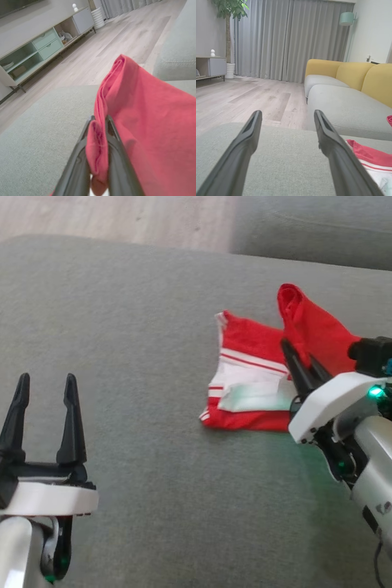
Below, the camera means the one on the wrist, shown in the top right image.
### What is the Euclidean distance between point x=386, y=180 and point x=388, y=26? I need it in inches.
85.0

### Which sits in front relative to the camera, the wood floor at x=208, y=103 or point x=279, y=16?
wood floor at x=208, y=103

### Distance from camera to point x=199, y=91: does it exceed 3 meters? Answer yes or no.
No

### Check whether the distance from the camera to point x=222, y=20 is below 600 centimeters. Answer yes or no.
Yes

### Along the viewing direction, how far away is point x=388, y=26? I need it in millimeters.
1775

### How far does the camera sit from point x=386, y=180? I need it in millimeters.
232

